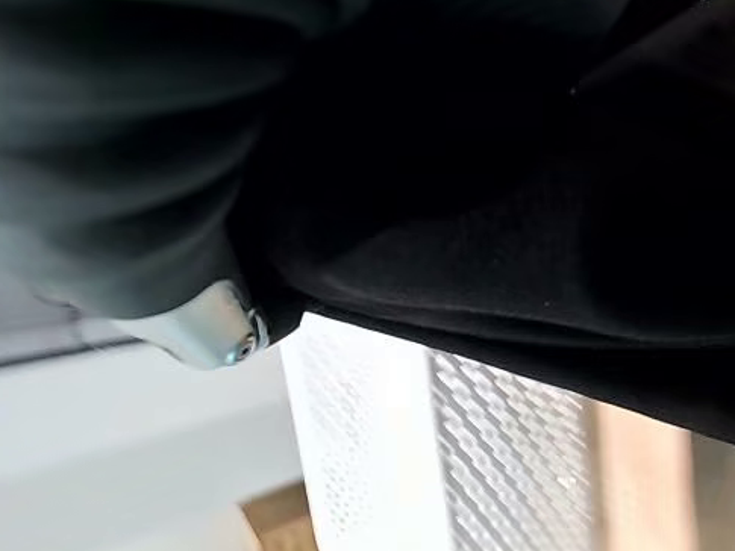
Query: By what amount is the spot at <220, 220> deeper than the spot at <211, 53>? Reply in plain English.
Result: It's 2.5 cm deeper.
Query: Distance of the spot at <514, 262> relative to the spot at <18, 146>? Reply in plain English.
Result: My estimate is 6.6 cm.
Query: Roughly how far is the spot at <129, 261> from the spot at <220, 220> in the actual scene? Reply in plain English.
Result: Estimated: 1.6 cm.
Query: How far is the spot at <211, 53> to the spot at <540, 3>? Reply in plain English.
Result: Estimated: 4.8 cm.
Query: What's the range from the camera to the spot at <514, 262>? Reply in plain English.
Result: Depth: 7.1 cm.
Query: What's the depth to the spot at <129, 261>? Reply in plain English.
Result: 7.6 cm, roughly.
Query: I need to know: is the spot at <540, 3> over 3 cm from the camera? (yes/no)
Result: Yes
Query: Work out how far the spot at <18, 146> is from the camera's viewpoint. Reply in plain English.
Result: It's roughly 5.6 cm from the lens.
